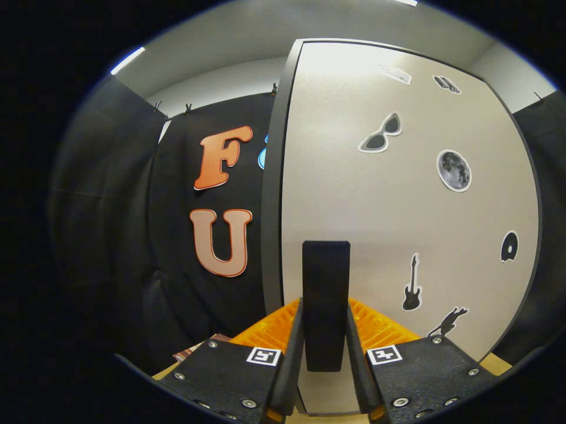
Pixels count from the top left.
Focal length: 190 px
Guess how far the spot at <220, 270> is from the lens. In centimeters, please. 66.5 cm
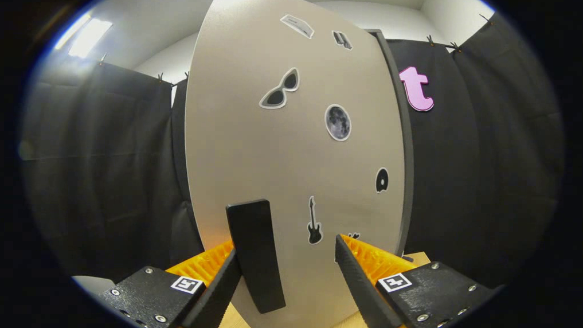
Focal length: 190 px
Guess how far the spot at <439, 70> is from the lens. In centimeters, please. 58.5 cm
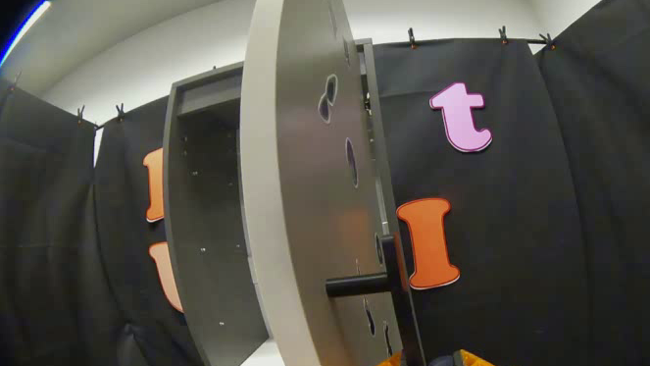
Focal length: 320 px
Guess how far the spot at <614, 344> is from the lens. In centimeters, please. 53.1 cm
